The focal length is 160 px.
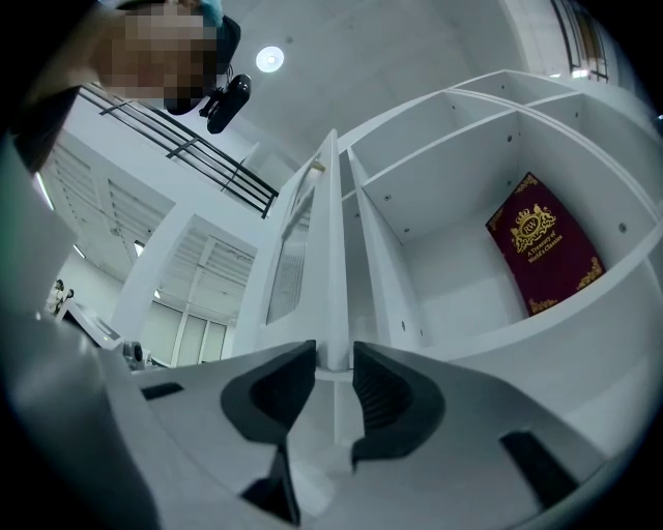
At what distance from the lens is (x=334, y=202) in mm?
189

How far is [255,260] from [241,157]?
2227 mm

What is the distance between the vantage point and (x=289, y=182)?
6.551 ft

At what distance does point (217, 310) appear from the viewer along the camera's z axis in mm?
3721

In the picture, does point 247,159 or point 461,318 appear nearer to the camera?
point 461,318

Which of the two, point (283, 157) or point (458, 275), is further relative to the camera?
point (283, 157)

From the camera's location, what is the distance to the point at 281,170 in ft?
10.301

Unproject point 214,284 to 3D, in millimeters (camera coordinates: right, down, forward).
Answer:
(-2259, 367, 2527)

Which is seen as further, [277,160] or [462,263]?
[277,160]

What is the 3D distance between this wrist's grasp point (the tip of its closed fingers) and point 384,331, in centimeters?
8.1

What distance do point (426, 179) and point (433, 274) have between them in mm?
223

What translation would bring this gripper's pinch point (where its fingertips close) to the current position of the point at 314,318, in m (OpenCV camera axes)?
(-0.011, -0.005, 0.027)

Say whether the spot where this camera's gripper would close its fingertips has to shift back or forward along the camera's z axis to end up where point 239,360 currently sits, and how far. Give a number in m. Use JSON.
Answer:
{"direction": "back", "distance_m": 0.044}

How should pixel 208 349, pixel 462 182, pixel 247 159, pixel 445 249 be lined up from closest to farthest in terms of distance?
pixel 462 182
pixel 445 249
pixel 247 159
pixel 208 349

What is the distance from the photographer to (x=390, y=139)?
1.394 feet

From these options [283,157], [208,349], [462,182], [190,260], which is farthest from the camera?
[208,349]

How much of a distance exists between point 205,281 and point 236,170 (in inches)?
79.60

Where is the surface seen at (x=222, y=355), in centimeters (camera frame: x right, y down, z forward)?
(-427.8, 347.1, 470.6)

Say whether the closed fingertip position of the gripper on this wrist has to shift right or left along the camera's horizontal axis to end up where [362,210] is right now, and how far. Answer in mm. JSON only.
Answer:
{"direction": "right", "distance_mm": 56}

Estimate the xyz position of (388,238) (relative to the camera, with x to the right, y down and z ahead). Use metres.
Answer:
(0.115, -0.055, 0.316)

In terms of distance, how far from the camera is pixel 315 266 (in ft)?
0.504

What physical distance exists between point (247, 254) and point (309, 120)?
11.145 feet

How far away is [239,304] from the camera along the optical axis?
3418 millimetres

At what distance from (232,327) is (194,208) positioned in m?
5.852

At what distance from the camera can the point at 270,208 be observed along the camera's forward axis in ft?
6.999

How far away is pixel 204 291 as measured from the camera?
2771mm

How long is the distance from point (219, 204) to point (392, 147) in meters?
1.691
